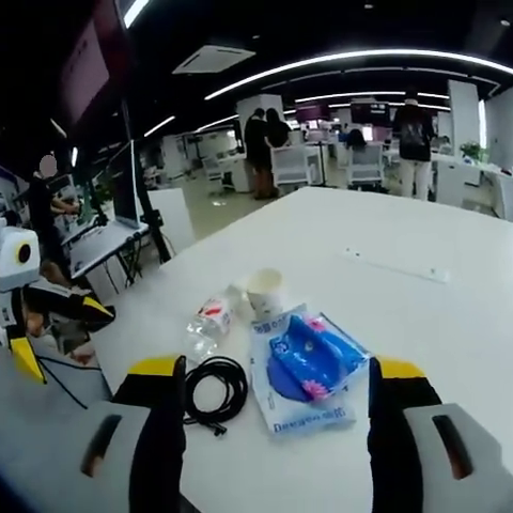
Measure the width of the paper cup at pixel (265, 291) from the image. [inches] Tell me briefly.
Measured across, the paper cup at pixel (265, 291) comes to 2.3 inches.
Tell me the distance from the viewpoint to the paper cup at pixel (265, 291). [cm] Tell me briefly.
The paper cup at pixel (265, 291) has a depth from the camera of 37.4 centimetres.
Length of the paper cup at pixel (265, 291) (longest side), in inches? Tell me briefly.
The longest side of the paper cup at pixel (265, 291) is approximately 3.4 inches.
